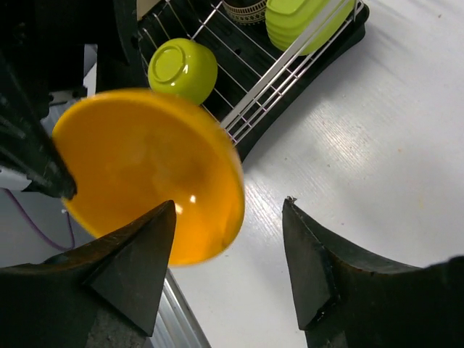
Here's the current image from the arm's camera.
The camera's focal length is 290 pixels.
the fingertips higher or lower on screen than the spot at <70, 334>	higher
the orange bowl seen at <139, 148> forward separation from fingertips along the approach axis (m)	0.04
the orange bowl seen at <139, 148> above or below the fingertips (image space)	above
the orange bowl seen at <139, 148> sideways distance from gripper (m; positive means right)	-0.05
